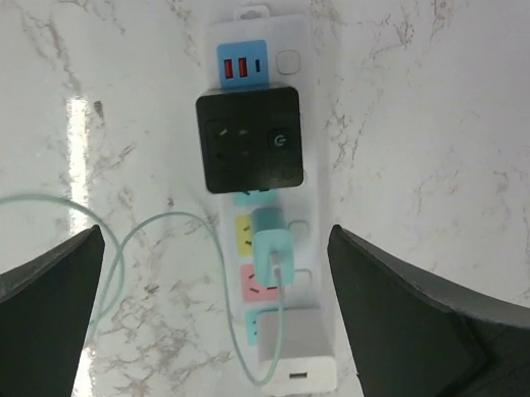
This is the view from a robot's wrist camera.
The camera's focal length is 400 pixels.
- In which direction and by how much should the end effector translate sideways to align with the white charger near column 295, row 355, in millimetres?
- right 55 millimetres
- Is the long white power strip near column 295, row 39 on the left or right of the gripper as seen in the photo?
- right
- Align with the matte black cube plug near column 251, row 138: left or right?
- right
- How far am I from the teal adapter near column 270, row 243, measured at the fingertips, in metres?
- 0.128 metres
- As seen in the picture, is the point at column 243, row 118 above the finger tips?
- yes
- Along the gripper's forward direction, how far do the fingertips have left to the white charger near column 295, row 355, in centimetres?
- 0.7 centimetres
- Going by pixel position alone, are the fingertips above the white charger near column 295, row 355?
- yes
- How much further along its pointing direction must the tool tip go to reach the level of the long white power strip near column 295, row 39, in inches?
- 7.6 inches
